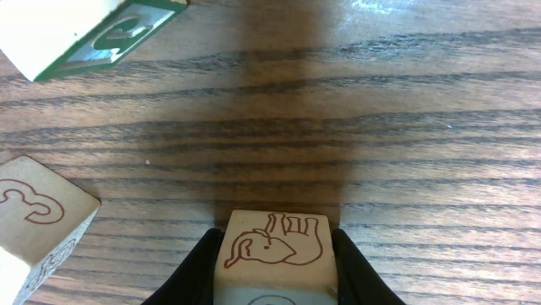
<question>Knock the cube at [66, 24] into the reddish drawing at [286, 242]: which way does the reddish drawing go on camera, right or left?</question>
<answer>right</answer>
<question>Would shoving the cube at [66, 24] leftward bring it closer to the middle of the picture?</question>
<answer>no</answer>
